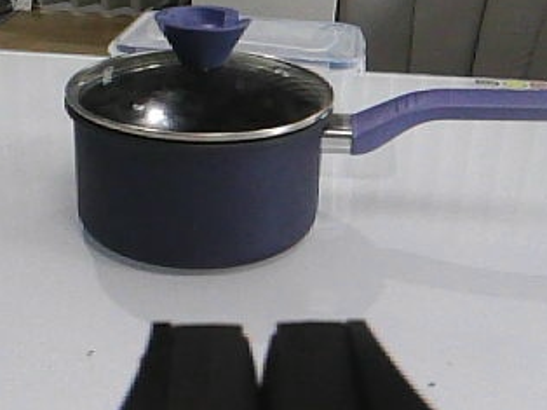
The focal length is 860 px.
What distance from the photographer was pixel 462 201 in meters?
0.638

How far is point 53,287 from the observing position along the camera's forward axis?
0.498 metres

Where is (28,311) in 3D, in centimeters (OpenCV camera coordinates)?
(-13.5, 5.9, 47.5)

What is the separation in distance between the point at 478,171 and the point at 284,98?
0.225m

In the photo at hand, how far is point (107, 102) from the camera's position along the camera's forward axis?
51.8 centimetres

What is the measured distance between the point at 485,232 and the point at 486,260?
0.040m

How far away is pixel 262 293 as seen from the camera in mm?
504

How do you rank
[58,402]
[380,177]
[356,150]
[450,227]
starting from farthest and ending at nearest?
1. [380,177]
2. [450,227]
3. [356,150]
4. [58,402]

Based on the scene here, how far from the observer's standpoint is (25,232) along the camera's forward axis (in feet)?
1.819

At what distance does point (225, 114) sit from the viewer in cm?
50.3

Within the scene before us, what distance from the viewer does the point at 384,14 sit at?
1.578m

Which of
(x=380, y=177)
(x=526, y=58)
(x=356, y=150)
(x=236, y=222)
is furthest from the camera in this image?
(x=526, y=58)

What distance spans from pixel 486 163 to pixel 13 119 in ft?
1.321

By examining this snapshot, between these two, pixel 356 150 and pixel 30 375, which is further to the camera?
pixel 356 150

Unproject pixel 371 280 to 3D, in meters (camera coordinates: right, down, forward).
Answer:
(0.060, 0.045, 0.527)

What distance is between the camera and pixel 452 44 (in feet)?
5.251

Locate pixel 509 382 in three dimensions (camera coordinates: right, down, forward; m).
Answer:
(0.118, 0.089, 0.444)

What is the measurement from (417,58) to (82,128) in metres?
1.199

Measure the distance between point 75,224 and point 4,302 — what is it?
10.0 centimetres

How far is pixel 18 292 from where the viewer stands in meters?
0.490

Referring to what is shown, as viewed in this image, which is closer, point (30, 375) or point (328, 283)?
point (30, 375)

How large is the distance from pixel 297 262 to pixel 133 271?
0.334 feet

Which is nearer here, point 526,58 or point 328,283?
point 328,283
